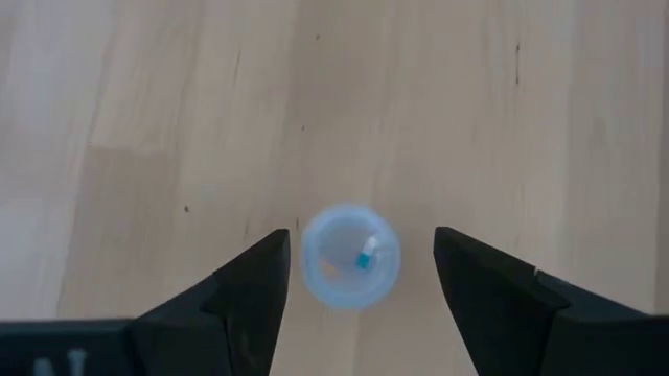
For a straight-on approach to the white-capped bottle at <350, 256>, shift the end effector 1 mm left and 31 mm down.
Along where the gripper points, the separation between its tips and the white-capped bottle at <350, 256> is 39 mm.
